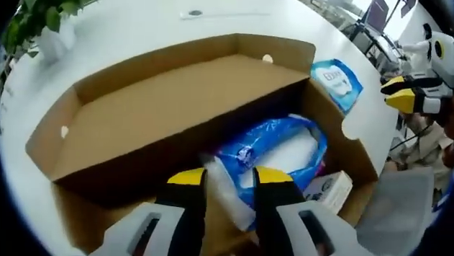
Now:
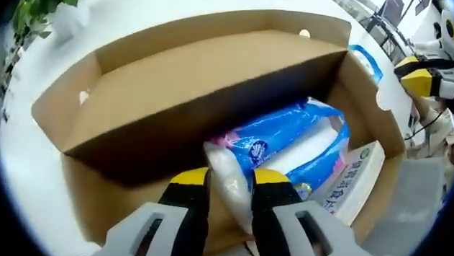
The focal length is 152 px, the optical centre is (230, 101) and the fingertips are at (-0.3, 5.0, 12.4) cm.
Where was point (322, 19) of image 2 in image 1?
[285, 43]
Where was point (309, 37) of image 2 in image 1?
[271, 62]
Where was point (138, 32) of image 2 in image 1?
[116, 63]
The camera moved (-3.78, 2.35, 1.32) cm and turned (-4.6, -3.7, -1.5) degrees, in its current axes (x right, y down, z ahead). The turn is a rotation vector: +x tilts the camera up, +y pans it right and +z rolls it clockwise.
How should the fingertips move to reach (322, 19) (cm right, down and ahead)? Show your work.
Same point in image 1: (285, 43)
Lens distortion: too large to triangulate
Depth ≈ 16.2 cm
Right of the camera ≈ 12.9 cm
Down from the camera ≈ -11.5 cm
From the fingertips = (right, down, depth) - fingertips = (12.9, -11.5, 16.2) - (-0.3, 5.0, 12.4) = (13.2, -16.5, 3.8) cm
Between the fingers? no
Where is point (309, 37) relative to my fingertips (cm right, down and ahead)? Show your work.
Same point in image 1: (271, 62)
Lens distortion: too large to triangulate
Depth ≈ 19.0 cm
Right of the camera ≈ 11.6 cm
Down from the camera ≈ -9.5 cm
From the fingertips = (right, down, depth) - fingertips = (11.6, -9.5, 19.0) - (-0.3, 5.0, 12.4) = (11.9, -14.5, 6.6) cm
Between the fingers? no
